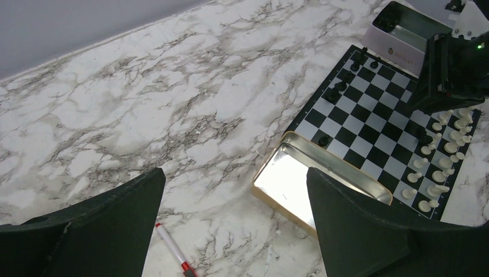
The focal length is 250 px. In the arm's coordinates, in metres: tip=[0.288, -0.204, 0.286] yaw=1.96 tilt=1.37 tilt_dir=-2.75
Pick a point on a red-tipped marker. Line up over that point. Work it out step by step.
Red-tipped marker: at (165, 236)
Going straight down, the gripper lands at: (235, 236)
Gap right in the picture ≈ -0.106 m
Gap up in the picture ≈ -0.001 m
Picture right, in the arm's axes = (cos(yaw), sin(yaw)) = (cos(1.96), sin(1.96)) = (-0.379, 0.925)
Picture up, in the arm's axes = (-sin(yaw), cos(yaw)) = (-0.925, -0.379)
Move = gap right * picture right + gap up * picture up = -0.106 * (-0.379, 0.925) + (-0.001) * (-0.925, -0.379) = (0.041, -0.098) m
New position = tip + move = (0.288, -0.204) + (0.041, -0.098) = (0.329, -0.302) m
Length of the move = sqrt(0.041^2 + (-0.098)^2) = 0.106 m
Lined up already (within 0.02 m)? 0.106 >= 0.02, so no
